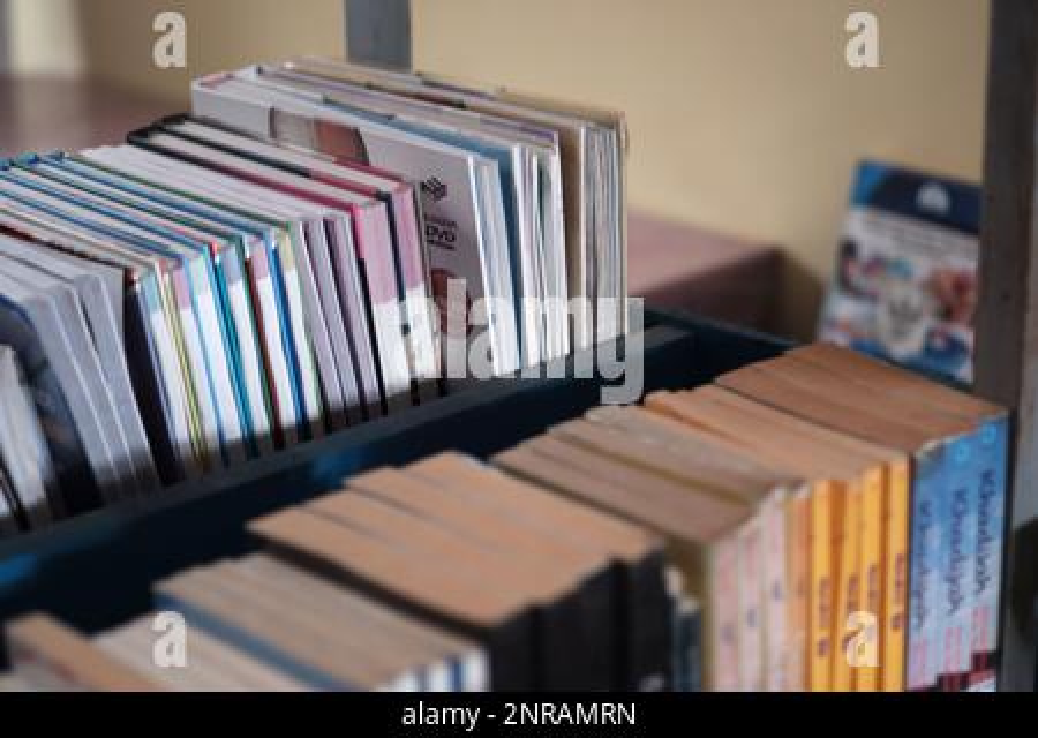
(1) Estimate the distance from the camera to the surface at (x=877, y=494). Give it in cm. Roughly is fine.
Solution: 133
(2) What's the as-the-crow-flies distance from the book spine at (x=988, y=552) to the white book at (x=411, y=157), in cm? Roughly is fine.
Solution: 43
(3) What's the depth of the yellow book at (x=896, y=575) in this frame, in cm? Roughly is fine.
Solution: 137
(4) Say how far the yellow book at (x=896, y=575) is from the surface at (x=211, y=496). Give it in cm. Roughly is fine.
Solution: 37
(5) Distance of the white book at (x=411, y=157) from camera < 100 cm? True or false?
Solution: False.
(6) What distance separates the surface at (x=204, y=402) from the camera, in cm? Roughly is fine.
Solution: 149
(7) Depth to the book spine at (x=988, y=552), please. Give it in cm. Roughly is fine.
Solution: 142
